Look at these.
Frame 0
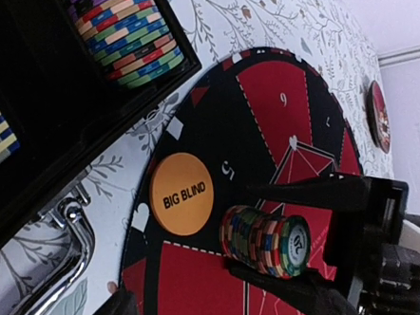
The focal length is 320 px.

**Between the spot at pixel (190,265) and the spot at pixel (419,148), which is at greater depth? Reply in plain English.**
Of the spot at pixel (190,265) and the spot at pixel (419,148), the one with the larger depth is the spot at pixel (419,148).

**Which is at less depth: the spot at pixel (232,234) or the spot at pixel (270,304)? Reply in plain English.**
Between the spot at pixel (232,234) and the spot at pixel (270,304), the lens is nearest to the spot at pixel (232,234).

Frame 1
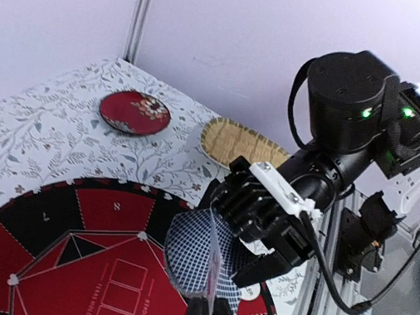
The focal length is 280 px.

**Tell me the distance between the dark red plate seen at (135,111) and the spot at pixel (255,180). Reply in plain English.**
The straight-line distance between the dark red plate seen at (135,111) and the spot at pixel (255,180) is 51.0 cm.

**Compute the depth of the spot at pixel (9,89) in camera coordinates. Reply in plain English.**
The camera is separated from the spot at pixel (9,89) by 49.8 cm.

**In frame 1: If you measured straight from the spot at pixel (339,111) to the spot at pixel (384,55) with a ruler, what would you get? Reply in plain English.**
The distance of the spot at pixel (339,111) from the spot at pixel (384,55) is about 52.2 cm.

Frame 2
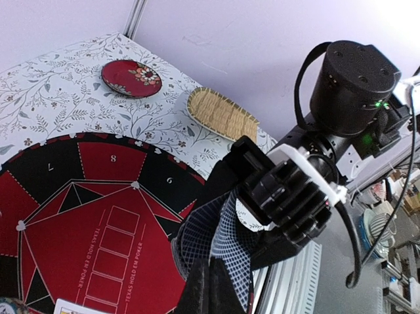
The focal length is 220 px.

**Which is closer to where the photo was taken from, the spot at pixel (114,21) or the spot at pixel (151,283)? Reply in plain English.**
Between the spot at pixel (151,283) and the spot at pixel (114,21), the nearer to the camera turns out to be the spot at pixel (151,283).

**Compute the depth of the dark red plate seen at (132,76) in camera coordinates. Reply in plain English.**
From the viewpoint of this photo, the dark red plate seen at (132,76) is 53.1 cm away.

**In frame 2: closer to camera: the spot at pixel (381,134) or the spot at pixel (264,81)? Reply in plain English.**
Comparing how far the spot at pixel (381,134) and the spot at pixel (264,81) are from the camera, the nearer is the spot at pixel (381,134).

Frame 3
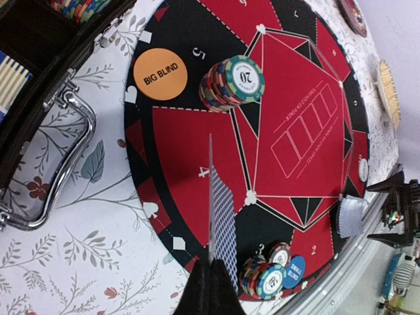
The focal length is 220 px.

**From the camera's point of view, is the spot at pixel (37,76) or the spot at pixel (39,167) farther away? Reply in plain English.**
Given the spot at pixel (39,167) and the spot at pixel (37,76), the farther one from the lens is the spot at pixel (39,167).

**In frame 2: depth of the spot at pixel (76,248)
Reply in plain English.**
The depth of the spot at pixel (76,248) is 25.7 cm.

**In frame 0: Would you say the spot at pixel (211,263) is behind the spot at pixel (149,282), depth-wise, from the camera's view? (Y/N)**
Y

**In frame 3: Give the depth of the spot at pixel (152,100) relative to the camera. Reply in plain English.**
The z-distance from the camera to the spot at pixel (152,100) is 17.9 cm.

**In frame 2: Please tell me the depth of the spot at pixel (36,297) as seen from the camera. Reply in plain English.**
Seen from the camera, the spot at pixel (36,297) lies at a depth of 18.6 cm.

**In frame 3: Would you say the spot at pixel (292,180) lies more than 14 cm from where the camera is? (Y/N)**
Y

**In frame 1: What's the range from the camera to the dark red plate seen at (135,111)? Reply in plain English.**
Measured from the camera, the dark red plate seen at (135,111) is 61.2 cm away.

